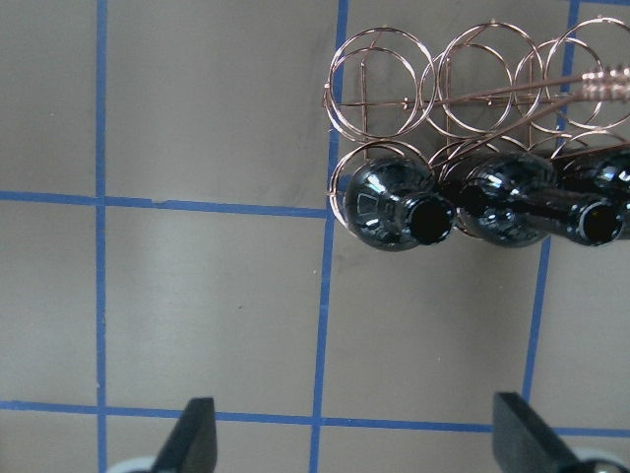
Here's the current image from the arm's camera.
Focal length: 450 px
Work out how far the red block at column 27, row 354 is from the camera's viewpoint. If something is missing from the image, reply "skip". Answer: skip
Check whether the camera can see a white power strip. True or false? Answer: false
